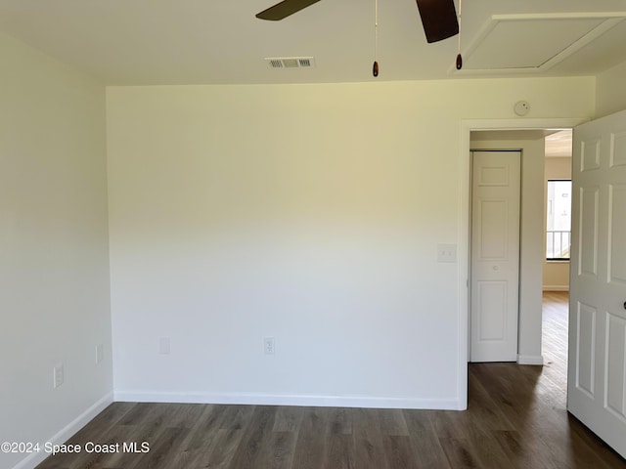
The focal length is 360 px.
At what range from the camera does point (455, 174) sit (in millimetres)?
2703

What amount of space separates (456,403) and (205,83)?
310cm

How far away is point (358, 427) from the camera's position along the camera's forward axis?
100 inches

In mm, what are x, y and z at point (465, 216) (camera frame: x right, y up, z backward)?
(1141, 136, -2711)

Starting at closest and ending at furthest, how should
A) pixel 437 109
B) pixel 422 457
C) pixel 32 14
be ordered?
pixel 32 14 < pixel 422 457 < pixel 437 109

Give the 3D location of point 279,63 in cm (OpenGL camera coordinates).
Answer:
(-22, 113, -239)

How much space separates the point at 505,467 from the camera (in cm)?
213

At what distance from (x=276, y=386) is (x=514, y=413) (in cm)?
180

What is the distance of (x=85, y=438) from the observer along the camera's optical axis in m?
2.45

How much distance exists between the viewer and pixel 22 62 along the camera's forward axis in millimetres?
2084

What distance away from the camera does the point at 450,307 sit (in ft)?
9.04

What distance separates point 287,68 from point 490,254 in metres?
2.64

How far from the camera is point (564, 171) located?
693 centimetres

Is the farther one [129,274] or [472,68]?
[129,274]

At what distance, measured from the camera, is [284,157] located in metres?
2.77

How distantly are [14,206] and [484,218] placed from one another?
3.74m

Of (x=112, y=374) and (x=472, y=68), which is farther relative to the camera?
(x=112, y=374)

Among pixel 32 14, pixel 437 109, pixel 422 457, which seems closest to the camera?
pixel 32 14

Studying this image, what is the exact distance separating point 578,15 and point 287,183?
194 centimetres

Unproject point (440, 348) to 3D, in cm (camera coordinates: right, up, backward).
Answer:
(98, -87, -277)

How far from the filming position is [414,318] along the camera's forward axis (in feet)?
9.09

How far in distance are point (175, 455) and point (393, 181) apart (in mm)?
2360

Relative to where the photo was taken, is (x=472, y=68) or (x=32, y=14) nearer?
(x=32, y=14)
